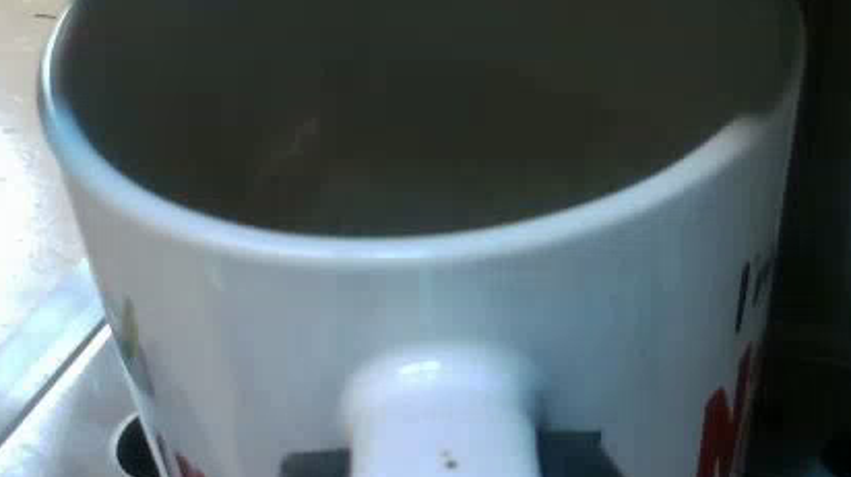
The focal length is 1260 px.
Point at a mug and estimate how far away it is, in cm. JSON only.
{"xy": [426, 193], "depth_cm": 17.7}
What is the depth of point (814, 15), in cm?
17.6
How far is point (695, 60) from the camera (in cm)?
15.3
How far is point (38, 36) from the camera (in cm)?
44.8
